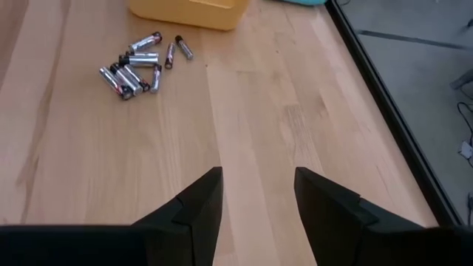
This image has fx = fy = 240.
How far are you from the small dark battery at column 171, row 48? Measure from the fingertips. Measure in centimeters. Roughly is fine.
30 centimeters
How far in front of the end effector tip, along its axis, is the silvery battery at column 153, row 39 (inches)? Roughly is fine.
11 inches
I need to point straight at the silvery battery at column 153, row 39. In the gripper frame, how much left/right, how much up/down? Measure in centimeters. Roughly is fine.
13 centimeters to the left / 6 centimeters up
